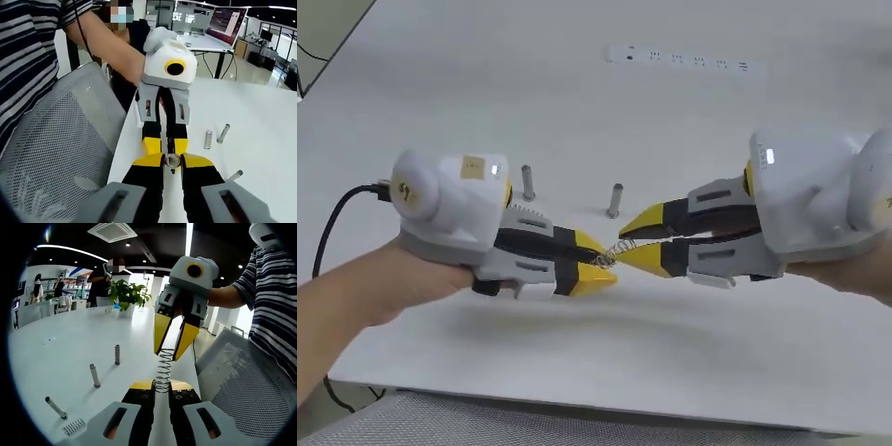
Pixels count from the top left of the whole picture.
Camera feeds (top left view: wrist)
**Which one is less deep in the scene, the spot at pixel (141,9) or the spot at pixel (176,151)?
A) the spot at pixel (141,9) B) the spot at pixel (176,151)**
B

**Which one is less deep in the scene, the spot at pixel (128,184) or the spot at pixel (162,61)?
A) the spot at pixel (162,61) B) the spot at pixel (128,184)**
B

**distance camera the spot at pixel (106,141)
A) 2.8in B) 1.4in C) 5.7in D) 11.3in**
D

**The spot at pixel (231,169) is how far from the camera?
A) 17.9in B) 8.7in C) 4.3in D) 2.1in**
B

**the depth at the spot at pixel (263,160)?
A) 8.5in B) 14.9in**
A

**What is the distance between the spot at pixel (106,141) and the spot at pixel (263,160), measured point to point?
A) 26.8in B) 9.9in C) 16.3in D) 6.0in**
C

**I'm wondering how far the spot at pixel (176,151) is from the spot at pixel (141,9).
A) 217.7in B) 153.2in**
A

